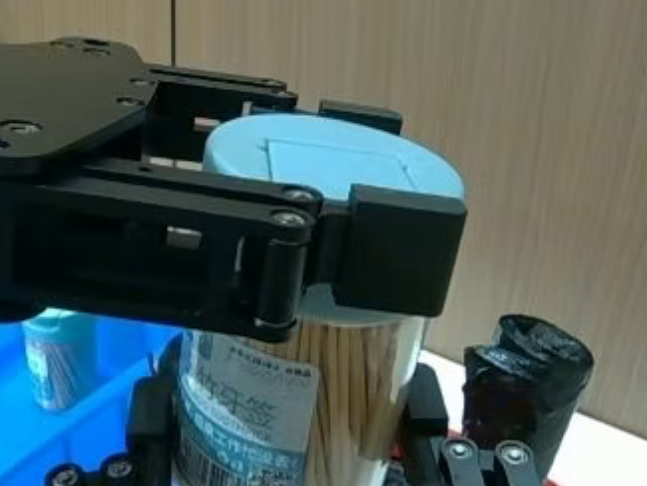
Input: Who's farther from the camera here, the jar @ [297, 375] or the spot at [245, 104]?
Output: the spot at [245, 104]
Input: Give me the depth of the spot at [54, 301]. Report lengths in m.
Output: 0.11 m
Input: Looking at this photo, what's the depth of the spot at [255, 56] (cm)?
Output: 63 cm
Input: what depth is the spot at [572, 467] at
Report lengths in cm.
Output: 55 cm
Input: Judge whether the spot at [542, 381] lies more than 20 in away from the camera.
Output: nope
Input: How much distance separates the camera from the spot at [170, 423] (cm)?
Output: 15 cm
